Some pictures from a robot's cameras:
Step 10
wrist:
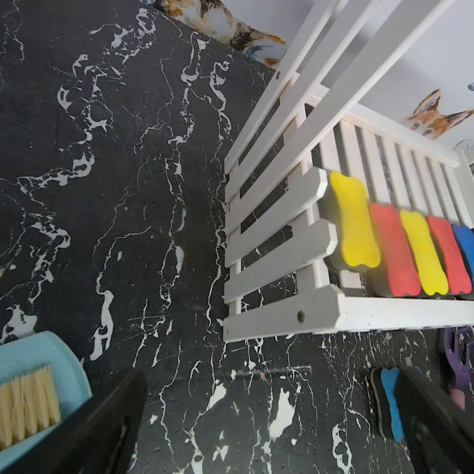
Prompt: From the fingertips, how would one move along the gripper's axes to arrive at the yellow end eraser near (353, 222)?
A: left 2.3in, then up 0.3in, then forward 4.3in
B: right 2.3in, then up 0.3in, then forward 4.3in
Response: B

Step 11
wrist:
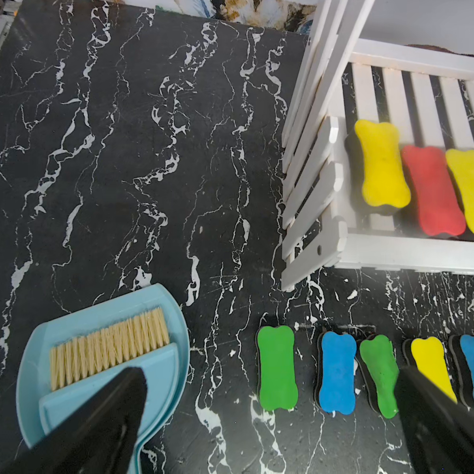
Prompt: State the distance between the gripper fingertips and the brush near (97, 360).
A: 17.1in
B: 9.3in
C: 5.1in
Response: B

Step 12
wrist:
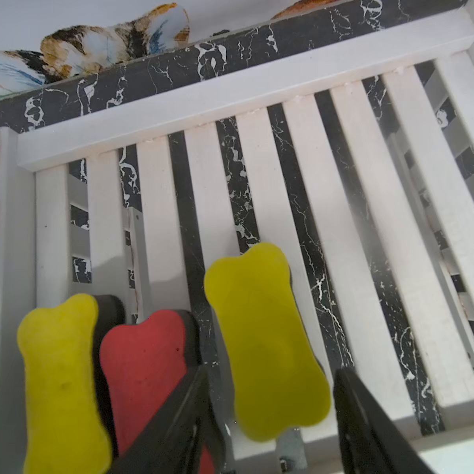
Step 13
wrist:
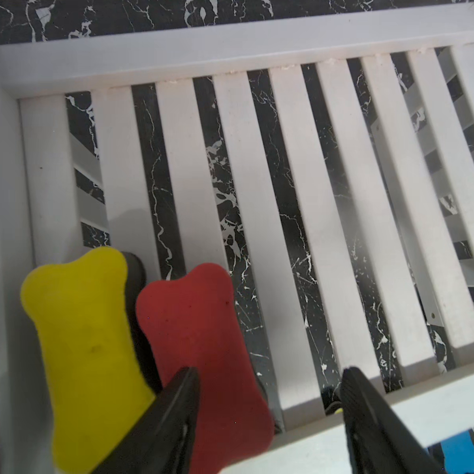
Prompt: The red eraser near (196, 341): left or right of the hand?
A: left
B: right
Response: A

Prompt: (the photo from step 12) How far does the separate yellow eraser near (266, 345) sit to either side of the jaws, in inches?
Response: left 0.1in

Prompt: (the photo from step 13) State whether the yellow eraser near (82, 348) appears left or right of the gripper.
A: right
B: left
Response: B

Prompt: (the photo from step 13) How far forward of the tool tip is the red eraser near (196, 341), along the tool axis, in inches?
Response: 0.4in

